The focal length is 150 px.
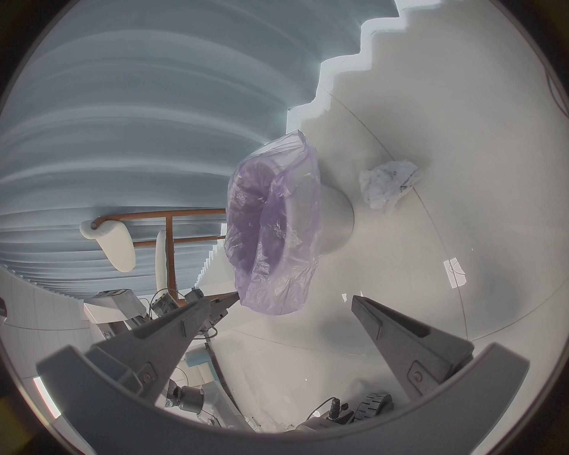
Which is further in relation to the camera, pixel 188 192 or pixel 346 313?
pixel 188 192

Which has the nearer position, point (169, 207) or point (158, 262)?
point (158, 262)

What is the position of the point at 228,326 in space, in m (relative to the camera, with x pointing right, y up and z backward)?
(-0.520, -0.925, -1.239)

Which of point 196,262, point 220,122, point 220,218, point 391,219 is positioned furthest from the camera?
point 196,262

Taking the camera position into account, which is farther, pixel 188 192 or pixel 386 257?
pixel 188 192

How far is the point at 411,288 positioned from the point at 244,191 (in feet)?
1.357

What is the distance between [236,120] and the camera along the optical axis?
36.7 centimetres

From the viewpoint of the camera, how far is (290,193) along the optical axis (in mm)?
180

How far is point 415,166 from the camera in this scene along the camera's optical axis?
0.218 m

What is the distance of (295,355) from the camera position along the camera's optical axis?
54.4 cm

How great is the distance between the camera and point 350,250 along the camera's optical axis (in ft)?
1.226

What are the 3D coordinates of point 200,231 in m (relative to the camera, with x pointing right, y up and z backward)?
(-0.551, -0.027, -0.932)

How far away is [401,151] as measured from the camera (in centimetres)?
25.2

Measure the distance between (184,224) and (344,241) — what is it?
2.934 ft

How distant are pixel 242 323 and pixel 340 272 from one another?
0.921 m

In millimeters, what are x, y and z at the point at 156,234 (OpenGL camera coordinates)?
(-765, -44, -753)

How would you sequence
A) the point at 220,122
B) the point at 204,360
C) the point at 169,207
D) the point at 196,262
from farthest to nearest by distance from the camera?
1. the point at 204,360
2. the point at 196,262
3. the point at 169,207
4. the point at 220,122

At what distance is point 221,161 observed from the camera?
0.514 m

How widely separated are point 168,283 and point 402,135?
0.799 metres

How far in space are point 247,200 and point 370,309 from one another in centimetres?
31.4

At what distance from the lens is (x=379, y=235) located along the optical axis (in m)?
0.315

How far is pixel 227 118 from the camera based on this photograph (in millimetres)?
351

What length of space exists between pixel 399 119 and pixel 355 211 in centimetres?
23.7
